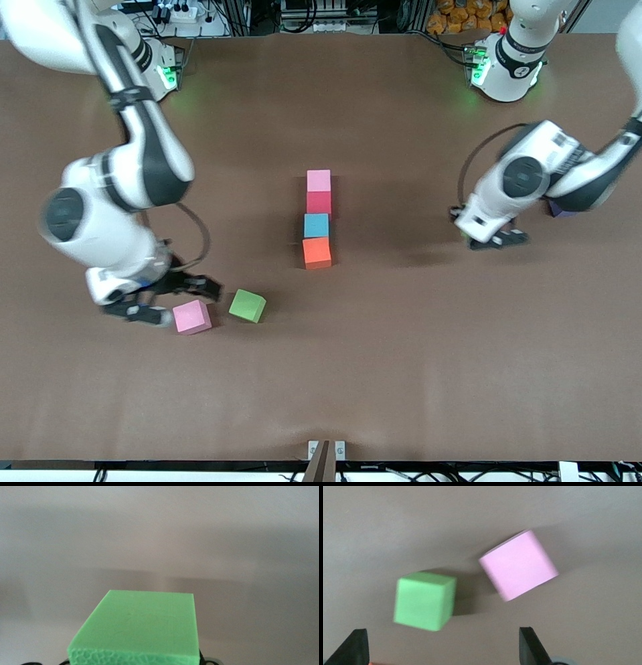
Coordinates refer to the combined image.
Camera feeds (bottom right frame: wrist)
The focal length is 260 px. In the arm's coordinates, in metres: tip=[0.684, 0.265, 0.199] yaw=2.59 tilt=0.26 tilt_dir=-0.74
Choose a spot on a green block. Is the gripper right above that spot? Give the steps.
Green block: at (425, 600)
Spot straight below the gripper: (489, 571)
Gap right in the picture: about -0.071 m
Gap up in the picture: about -0.028 m
Picture right, in the arm's axes = (cos(yaw), sin(yaw)) = (cos(2.59), sin(2.59)) = (-0.852, 0.524)
Picture up, in the arm's axes = (-sin(yaw), cos(yaw)) = (-0.524, -0.852)
Move = gap right * picture right + gap up * picture up = -0.071 * (-0.852, 0.524) + (-0.028) * (-0.524, -0.852) = (0.075, -0.013) m
New position = tip + move = (0.684, 0.265) + (0.075, -0.013) = (0.759, 0.252) m
Length of the move = sqrt(0.075^2 + (-0.013)^2) = 0.076 m
Lined up (within 0.02 m)? 0.076 >= 0.02, so no
